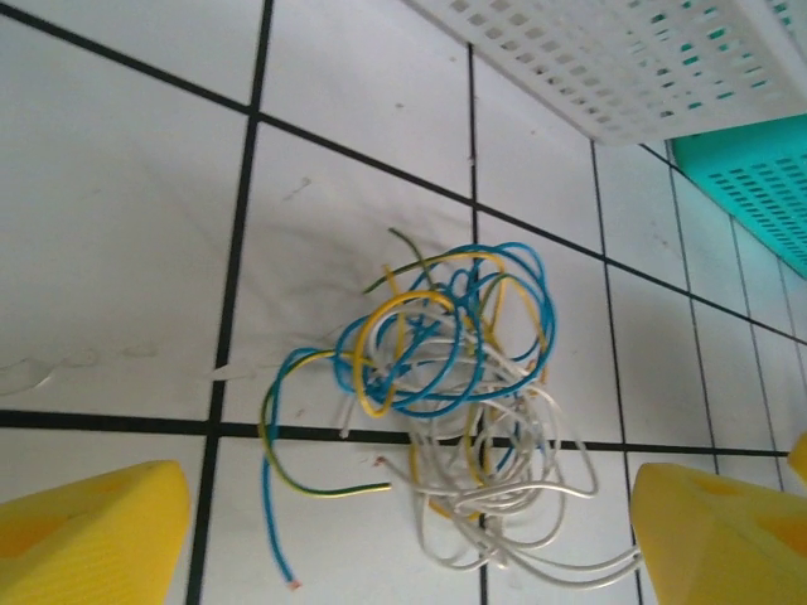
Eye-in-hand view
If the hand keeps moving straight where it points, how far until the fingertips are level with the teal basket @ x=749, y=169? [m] 0.274 m
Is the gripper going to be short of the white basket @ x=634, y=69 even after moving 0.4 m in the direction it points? no
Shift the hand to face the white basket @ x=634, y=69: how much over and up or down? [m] right: 0.102 m and up: 0.068 m
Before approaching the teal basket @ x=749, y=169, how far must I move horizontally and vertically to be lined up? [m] right: 0.234 m and up: 0.006 m
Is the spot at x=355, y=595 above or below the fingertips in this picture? below
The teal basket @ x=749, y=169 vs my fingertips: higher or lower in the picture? higher
